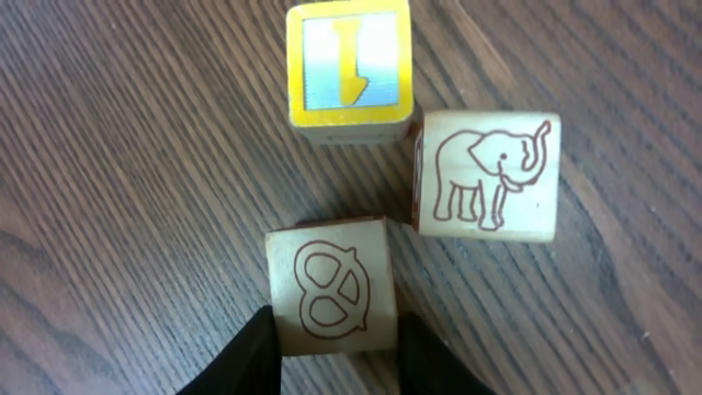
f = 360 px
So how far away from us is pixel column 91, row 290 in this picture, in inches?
4.8 inches
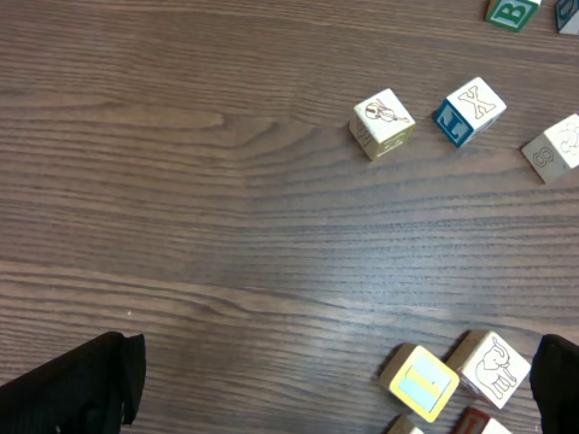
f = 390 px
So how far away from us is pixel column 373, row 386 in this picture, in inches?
9.3 inches
